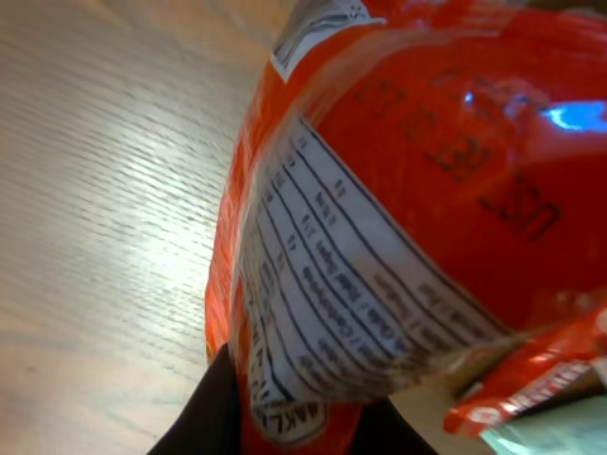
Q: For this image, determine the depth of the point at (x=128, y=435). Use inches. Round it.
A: 11 in
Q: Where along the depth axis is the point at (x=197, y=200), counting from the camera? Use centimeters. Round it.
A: 19 cm
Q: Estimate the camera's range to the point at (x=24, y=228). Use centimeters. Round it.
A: 20 cm
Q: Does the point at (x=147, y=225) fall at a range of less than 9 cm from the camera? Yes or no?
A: no
